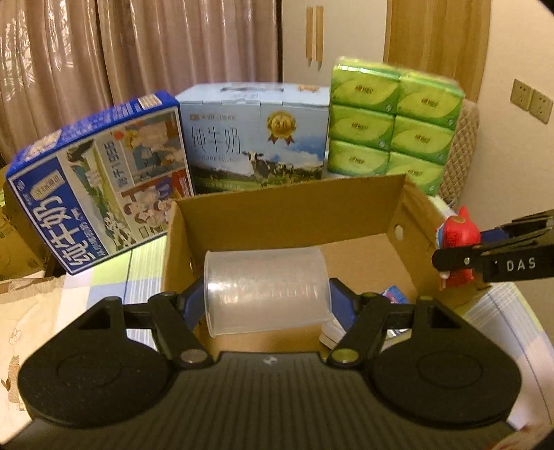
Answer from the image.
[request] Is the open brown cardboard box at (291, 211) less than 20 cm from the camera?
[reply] no
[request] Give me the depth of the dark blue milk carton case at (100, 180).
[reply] 31 cm
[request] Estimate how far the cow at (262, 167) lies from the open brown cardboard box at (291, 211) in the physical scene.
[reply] 13 cm
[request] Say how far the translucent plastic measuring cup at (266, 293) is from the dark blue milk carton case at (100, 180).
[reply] 31 cm
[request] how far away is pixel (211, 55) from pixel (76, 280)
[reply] 115 cm
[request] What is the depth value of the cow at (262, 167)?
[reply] 44 cm
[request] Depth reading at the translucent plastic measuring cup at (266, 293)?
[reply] 13 cm
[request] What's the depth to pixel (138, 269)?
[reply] 38 cm
